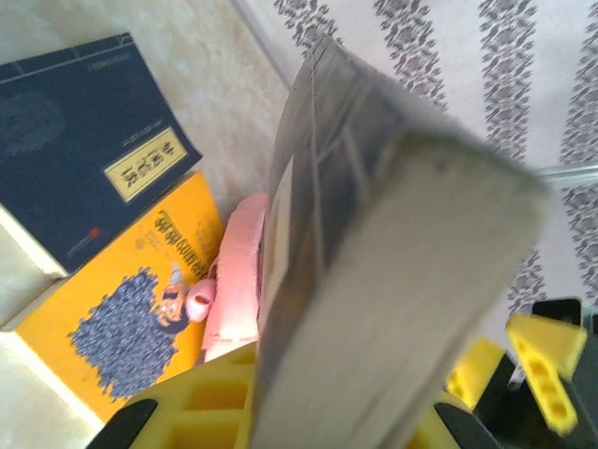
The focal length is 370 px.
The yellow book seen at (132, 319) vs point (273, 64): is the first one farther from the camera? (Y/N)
N.
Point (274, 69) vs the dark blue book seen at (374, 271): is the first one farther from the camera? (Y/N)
Y.
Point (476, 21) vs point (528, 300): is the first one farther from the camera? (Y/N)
N.
